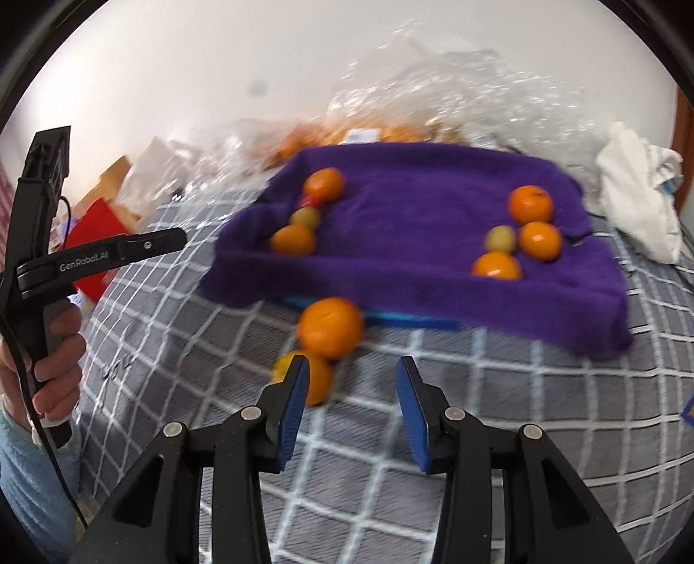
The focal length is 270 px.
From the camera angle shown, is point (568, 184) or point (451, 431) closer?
point (451, 431)

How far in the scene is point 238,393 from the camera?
16.5 cm

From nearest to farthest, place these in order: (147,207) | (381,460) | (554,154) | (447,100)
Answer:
1. (381,460)
2. (554,154)
3. (447,100)
4. (147,207)

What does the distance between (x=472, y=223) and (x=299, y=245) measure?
0.509ft

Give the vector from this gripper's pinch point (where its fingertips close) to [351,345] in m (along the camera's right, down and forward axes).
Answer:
(-0.001, -0.006, 0.033)

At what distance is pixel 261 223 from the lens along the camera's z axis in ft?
0.823

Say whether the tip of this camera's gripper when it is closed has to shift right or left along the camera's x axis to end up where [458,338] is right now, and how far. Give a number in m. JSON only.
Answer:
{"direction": "right", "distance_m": 0.070}

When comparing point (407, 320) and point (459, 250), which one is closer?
point (407, 320)

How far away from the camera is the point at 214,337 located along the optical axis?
0.198 metres

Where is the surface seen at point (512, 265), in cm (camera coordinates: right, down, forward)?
(10.8, -2.0, 15.5)

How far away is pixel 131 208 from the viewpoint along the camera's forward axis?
0.464 metres

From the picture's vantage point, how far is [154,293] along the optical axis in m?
0.251

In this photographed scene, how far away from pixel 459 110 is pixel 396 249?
270 mm

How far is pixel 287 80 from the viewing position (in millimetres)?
368

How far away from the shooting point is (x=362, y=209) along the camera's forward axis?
26.0 centimetres

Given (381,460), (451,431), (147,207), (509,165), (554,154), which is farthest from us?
(147,207)

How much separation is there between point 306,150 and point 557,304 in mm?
330

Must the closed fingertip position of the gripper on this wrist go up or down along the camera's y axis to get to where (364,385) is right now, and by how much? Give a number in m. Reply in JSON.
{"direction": "down", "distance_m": 0.019}

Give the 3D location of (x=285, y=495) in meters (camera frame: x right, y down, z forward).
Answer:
(-0.038, 0.116, 0.120)

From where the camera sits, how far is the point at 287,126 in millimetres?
371

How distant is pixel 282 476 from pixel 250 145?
41.8 cm

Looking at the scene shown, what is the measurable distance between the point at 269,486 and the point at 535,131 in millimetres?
496

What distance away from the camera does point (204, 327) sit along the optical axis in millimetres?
206

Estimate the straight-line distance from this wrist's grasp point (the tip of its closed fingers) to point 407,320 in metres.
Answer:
0.065

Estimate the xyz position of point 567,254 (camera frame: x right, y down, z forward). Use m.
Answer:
(0.183, -0.035, 0.170)

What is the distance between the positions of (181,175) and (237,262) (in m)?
0.454

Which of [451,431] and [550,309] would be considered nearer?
[451,431]
